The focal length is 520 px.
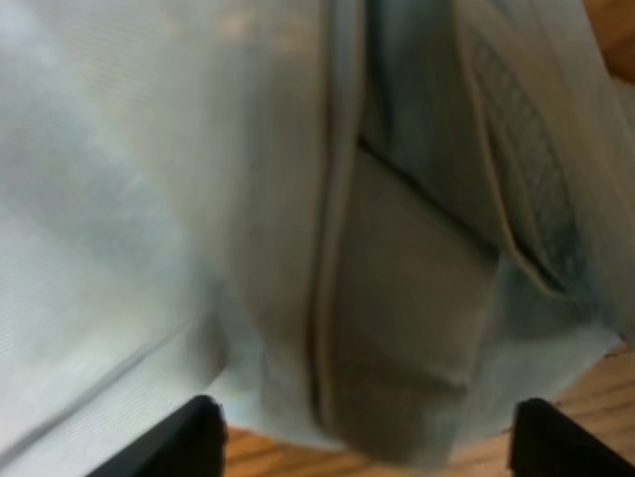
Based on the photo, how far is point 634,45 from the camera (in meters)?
0.091

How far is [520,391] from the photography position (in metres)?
0.114

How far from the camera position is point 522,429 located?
87mm

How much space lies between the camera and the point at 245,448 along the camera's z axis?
14.8 cm

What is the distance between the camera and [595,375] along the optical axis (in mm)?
113

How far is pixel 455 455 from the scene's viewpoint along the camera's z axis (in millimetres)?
130

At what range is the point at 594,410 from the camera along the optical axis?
0.116 metres

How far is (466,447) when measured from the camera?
127 mm
